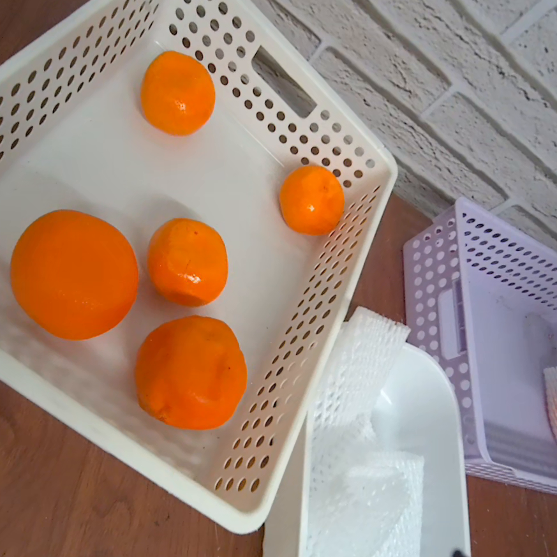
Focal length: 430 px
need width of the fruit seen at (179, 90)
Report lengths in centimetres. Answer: 5.9
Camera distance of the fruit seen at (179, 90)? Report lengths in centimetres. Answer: 34.6
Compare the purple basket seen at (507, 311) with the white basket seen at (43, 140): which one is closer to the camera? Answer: white basket
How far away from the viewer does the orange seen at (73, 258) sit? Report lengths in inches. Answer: 10.1
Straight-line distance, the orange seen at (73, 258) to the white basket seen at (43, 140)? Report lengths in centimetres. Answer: 12.5
